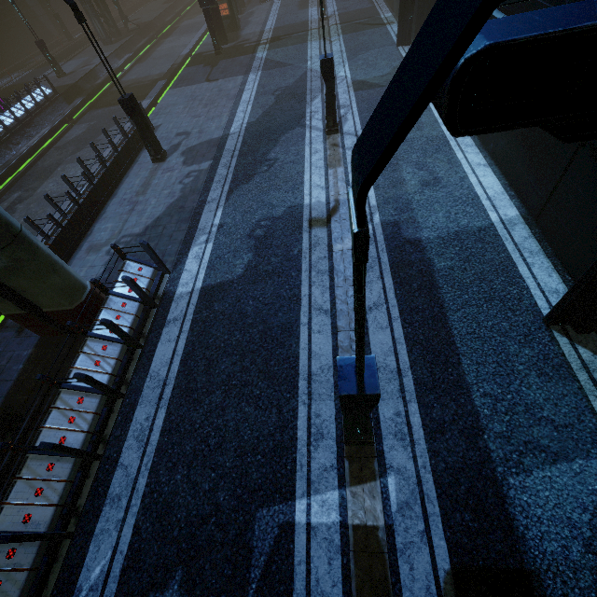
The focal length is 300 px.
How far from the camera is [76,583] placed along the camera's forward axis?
479 cm

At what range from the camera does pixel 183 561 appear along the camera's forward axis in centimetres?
473

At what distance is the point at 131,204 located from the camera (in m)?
11.4

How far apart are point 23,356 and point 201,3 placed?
83.3 ft

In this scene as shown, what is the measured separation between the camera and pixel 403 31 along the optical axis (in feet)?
52.5

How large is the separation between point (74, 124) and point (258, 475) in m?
27.0

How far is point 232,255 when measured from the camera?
8.74 meters

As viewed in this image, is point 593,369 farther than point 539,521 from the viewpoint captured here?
Yes

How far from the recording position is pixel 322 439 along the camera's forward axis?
5.42 metres

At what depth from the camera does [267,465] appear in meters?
5.33

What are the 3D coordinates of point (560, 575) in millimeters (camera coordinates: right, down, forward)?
(3477, 3675, 3967)

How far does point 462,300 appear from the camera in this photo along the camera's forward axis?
6.61 metres

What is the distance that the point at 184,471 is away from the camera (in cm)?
550

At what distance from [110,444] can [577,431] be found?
8461 mm

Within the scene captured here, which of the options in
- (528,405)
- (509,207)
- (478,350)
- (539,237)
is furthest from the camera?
(509,207)

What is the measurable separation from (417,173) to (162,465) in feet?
34.0

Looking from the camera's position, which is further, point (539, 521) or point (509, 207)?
point (509, 207)

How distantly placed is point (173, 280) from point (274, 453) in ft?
18.2

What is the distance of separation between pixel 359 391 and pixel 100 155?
13646 millimetres

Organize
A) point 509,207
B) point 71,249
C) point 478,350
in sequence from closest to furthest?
point 478,350 → point 509,207 → point 71,249

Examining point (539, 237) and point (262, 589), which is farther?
point (539, 237)

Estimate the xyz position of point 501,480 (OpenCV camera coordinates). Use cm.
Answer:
(316, 284, 465)

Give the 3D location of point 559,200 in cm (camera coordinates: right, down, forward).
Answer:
(577, -218, 661)
